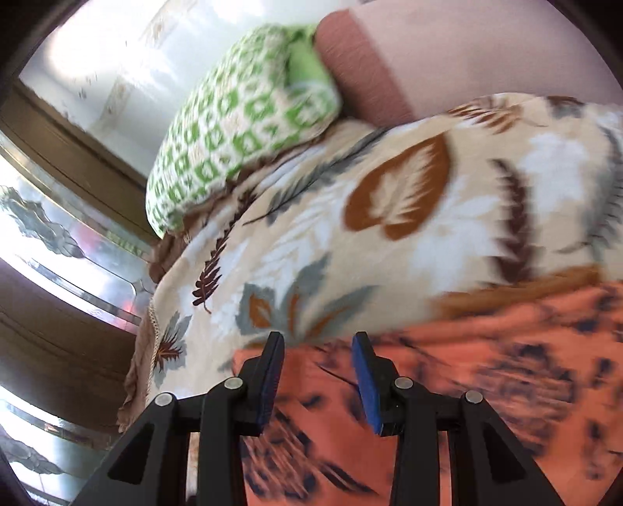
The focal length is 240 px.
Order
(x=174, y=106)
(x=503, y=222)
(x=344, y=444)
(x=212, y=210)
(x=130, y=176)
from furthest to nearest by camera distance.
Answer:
1. (x=130, y=176)
2. (x=174, y=106)
3. (x=212, y=210)
4. (x=503, y=222)
5. (x=344, y=444)

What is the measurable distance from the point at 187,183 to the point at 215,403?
43.9cm

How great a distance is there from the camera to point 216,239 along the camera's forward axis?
1.243ft

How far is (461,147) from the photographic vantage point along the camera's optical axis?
206 mm

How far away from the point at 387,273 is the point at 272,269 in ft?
0.452

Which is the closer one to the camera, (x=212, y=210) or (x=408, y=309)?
(x=408, y=309)

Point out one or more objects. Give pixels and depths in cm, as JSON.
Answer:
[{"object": "garment", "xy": [487, 374], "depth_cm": 9.8}]

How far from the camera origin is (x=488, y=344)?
10.5 cm

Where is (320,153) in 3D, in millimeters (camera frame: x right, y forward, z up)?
(7, 326, 179)

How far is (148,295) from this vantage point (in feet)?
2.586

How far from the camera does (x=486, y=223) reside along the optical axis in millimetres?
162

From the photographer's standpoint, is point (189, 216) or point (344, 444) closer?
point (344, 444)

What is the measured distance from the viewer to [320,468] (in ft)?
0.407

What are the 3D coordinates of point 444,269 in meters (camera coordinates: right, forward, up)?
(0.103, 0.172, 0.004)

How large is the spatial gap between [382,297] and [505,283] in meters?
0.102

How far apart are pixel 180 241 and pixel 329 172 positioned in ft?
1.008

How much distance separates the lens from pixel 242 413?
66 mm

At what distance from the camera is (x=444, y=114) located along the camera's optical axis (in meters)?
0.248
